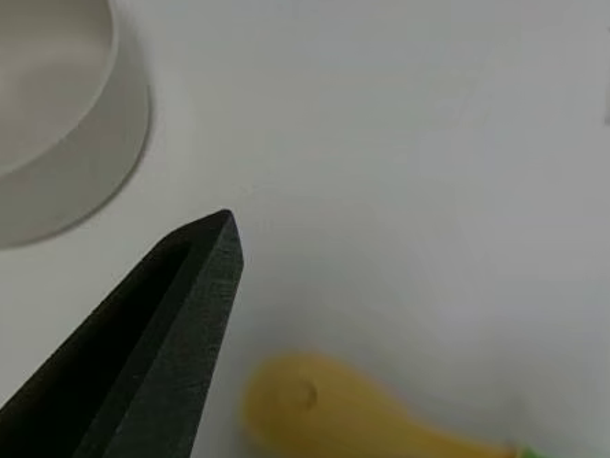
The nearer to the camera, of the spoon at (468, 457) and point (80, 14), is the spoon at (468, 457).
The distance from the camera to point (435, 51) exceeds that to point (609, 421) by 90 millimeters.
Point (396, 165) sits 360 millimeters from the camera.
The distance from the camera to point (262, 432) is 303 millimeters.
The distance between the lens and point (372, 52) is 389 millimeters.
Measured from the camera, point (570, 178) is 344 millimeters away.
